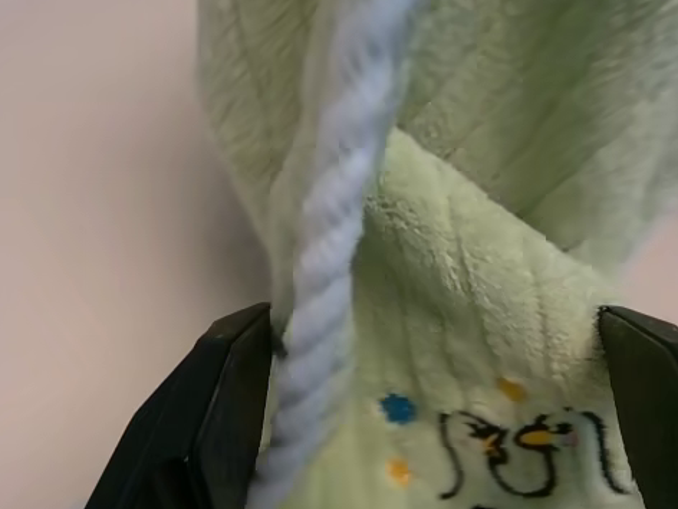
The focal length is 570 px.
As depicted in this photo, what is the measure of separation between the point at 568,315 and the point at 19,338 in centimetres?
16.9

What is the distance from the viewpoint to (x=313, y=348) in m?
0.11

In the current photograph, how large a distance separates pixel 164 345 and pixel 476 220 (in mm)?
113

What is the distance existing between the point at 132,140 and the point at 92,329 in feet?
0.34

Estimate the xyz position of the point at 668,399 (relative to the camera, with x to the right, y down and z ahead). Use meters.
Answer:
(0.056, 0.024, 0.091)

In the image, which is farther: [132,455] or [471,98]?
[471,98]

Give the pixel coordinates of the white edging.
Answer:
(335, 249)

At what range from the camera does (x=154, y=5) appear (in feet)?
1.17

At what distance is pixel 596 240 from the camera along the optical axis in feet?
0.50

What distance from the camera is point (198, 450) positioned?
7.8cm

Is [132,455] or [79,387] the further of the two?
[79,387]

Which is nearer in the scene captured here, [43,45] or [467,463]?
[467,463]

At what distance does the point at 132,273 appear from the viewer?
0.21 meters

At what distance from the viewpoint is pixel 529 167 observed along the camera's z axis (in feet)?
0.50

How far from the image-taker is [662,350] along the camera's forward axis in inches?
3.83

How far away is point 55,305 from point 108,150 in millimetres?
86

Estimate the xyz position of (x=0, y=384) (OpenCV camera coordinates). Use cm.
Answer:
(-10.3, 4.0, 17.9)

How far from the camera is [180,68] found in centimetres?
30.9
